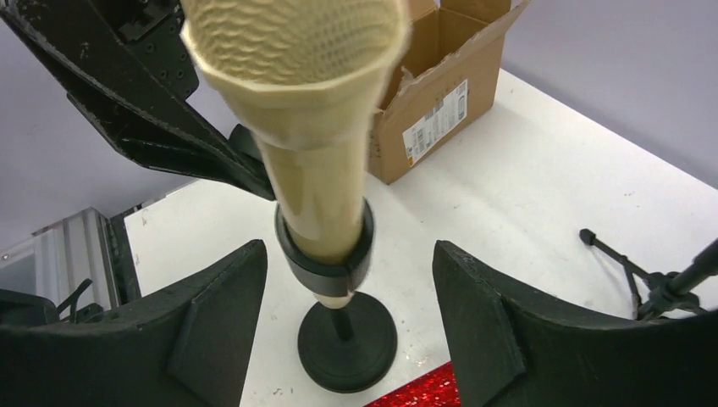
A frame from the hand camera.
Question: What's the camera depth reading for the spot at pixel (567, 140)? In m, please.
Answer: ~0.559 m

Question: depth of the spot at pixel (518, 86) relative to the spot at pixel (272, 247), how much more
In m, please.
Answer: ~0.148 m

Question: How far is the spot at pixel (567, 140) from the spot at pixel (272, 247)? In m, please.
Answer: ~0.469 m

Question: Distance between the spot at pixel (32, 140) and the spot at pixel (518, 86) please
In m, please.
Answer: ~0.754 m

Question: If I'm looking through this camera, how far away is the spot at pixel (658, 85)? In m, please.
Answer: ~0.488 m

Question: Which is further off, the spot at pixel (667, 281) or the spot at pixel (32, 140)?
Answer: the spot at pixel (32, 140)

